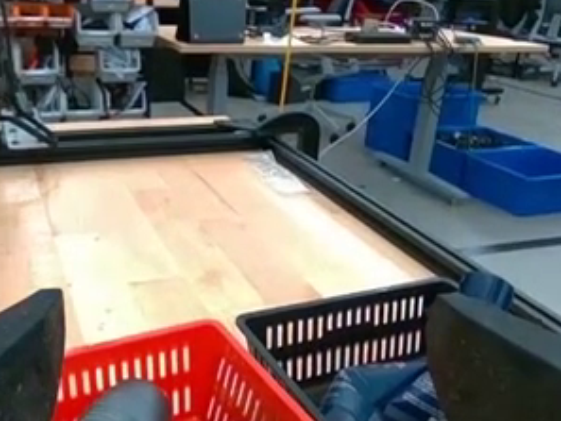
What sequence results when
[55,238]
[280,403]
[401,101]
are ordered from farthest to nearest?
[401,101] → [55,238] → [280,403]

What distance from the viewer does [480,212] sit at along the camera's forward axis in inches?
121.40

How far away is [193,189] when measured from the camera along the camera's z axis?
66.0 cm

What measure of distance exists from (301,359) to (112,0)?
2.061 m

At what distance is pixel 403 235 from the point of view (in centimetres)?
57.9

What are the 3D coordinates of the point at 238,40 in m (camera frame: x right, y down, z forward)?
(-0.167, -0.655, 2.348)

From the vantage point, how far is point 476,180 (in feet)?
10.446

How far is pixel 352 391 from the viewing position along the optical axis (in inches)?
13.11

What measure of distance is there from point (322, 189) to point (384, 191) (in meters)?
2.552

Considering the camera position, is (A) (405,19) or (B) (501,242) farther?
(A) (405,19)

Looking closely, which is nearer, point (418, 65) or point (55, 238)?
point (55, 238)

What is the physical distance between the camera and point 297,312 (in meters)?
0.357

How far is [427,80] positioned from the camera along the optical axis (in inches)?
123.89

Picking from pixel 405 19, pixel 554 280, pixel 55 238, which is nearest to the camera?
pixel 55 238

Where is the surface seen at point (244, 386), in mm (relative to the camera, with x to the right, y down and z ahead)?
(-19, 87, 302)

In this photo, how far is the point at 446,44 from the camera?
283.6 cm

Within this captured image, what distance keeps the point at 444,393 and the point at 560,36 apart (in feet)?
19.330

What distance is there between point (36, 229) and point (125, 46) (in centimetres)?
183.6

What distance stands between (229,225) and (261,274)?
9.8 cm

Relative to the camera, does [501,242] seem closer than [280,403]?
No

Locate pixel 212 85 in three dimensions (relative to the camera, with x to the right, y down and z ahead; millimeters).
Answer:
(-310, -555, 2701)

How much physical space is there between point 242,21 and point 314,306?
2.114 metres

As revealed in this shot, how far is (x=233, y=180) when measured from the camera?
0.696 metres
